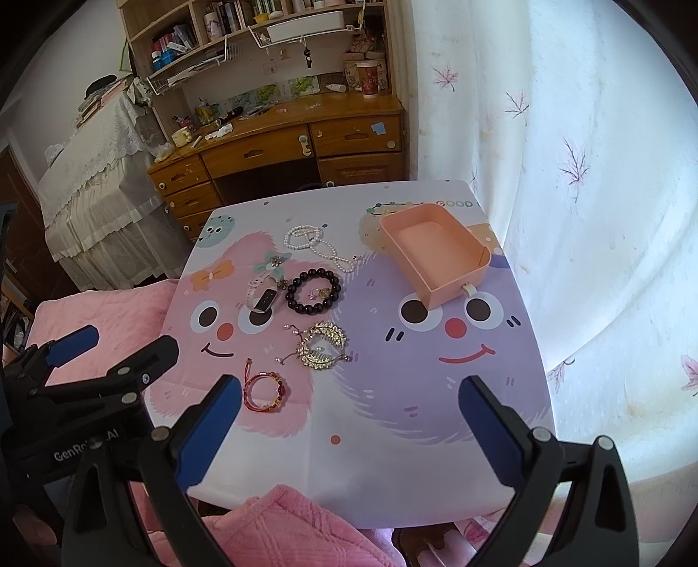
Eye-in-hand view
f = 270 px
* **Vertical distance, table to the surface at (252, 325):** 0.00 metres.
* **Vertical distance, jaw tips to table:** 0.22 metres.
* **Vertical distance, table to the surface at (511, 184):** 0.09 metres.
